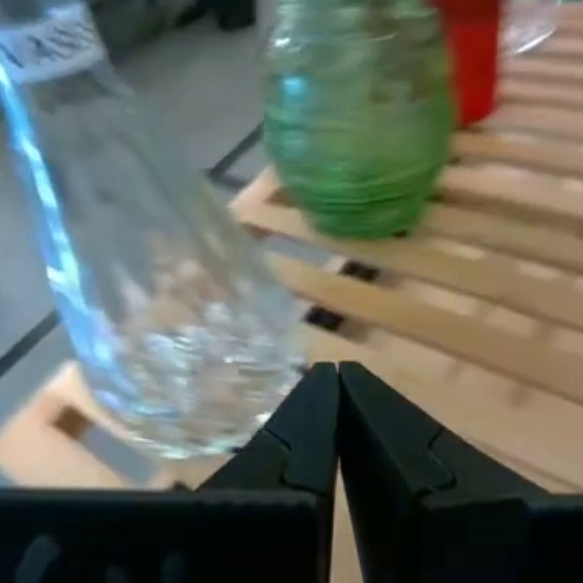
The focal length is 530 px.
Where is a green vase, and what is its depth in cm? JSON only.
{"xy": [360, 112], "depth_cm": 16.9}
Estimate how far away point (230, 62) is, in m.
2.86
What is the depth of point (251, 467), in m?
0.06
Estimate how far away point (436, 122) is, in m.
0.18
